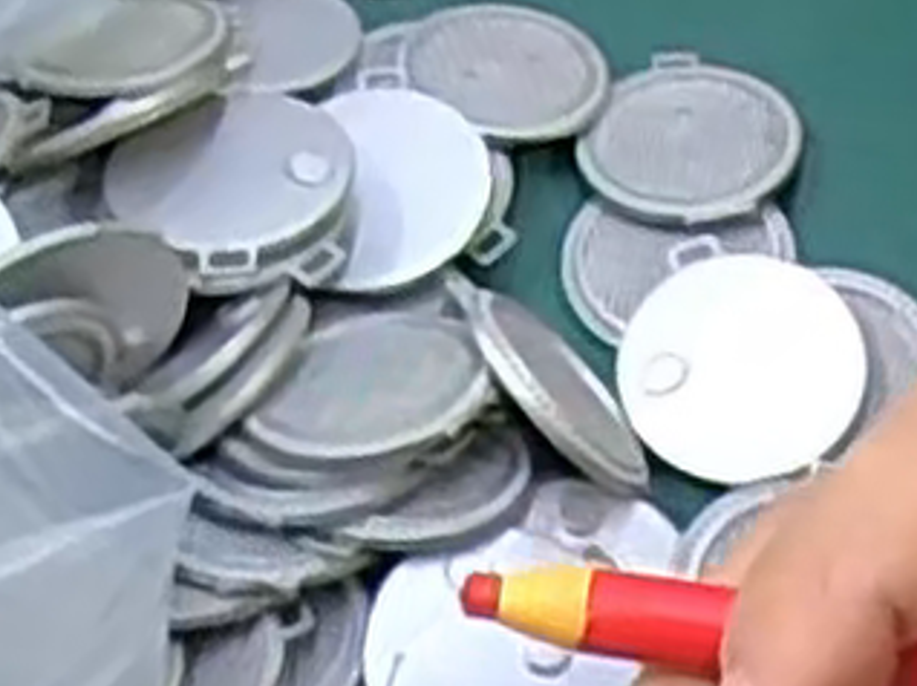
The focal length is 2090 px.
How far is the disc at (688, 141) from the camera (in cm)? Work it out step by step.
Opposite edges: (575, 144), (803, 144)
Actual span ≈ 4.3 cm
Span in pixels = 803 − 575 = 228 px
Depth = focal length × actual span ÷ span in pixels = 2090 × 4.3 ÷ 228 = 39.4 cm
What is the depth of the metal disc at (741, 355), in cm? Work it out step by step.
Opposite edges: (614, 370), (869, 370)
Actual span ≈ 4.3 cm
Span in pixels = 869 − 614 = 255 px
Depth = focal length × actual span ÷ span in pixels = 2090 × 4.3 ÷ 255 = 35.2 cm
